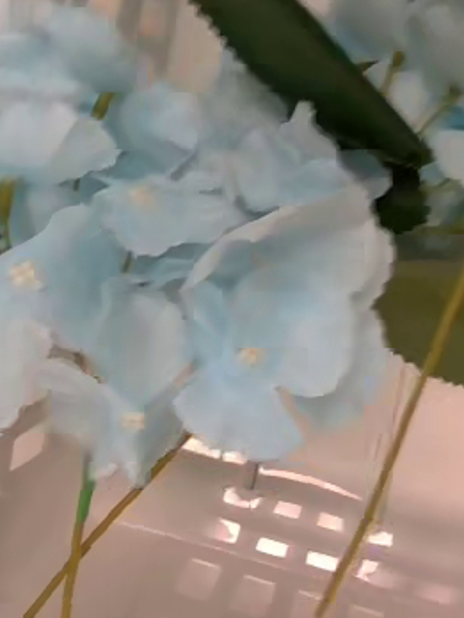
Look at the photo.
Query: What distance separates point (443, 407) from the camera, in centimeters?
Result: Approx. 30.9 centimeters
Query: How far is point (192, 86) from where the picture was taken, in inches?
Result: Approx. 11.9 inches
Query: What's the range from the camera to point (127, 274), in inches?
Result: Approx. 6.8 inches
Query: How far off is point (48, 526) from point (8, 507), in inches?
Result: Approx. 1.3 inches
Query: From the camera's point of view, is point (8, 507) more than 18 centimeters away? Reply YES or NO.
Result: YES
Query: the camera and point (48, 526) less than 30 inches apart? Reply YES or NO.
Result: YES
